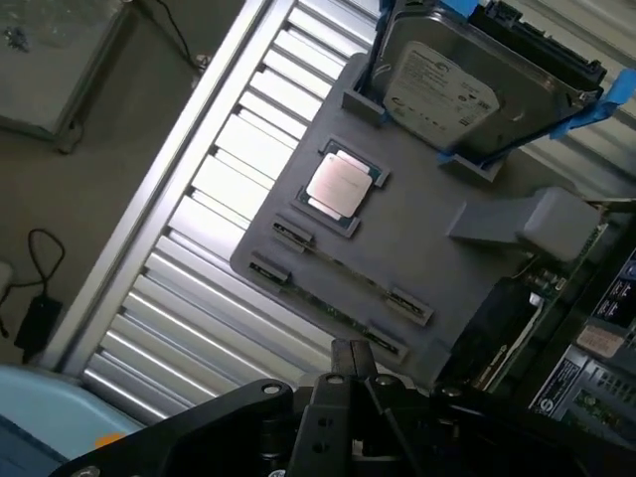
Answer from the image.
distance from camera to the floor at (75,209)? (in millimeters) 1169
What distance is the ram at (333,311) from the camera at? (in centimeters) 32.7
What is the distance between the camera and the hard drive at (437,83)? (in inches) 8.7
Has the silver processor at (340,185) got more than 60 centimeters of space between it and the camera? No.
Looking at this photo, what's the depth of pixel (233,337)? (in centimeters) 33.6
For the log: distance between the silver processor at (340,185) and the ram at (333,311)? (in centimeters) 10.4
